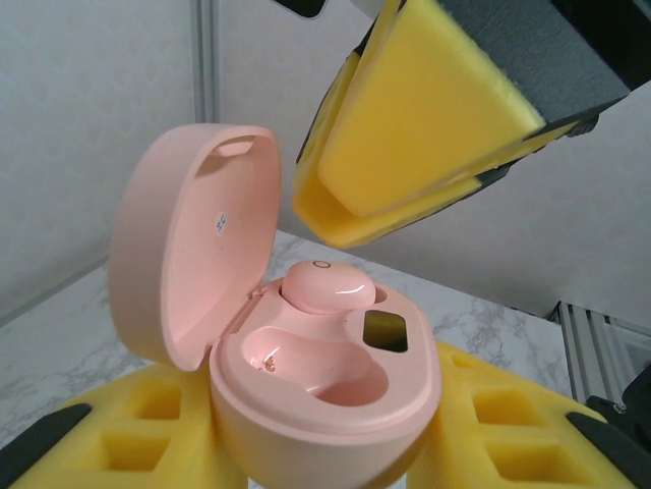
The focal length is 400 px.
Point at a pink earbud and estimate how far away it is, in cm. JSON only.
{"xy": [319, 287], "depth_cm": 8.9}
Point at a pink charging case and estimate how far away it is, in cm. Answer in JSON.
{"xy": [319, 410], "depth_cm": 6.1}
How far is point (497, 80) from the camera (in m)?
0.068
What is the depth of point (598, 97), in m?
0.077
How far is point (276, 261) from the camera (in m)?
0.698
